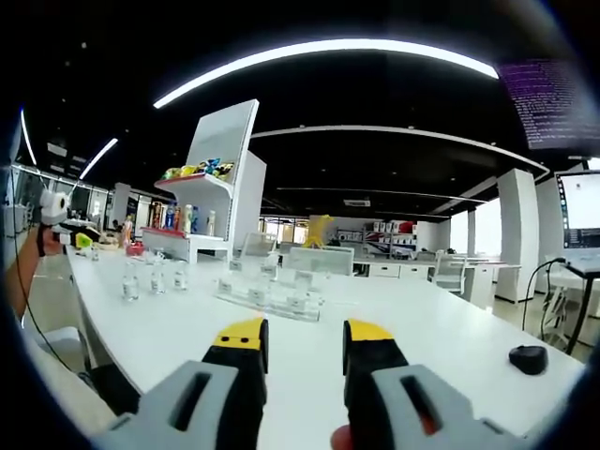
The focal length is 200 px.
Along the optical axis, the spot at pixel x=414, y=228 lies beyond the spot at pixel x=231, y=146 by one hundred fifty-six inches.
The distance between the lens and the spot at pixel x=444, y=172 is one hundred forty-three inches.
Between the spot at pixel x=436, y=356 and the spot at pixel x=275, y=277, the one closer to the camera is the spot at pixel x=436, y=356.
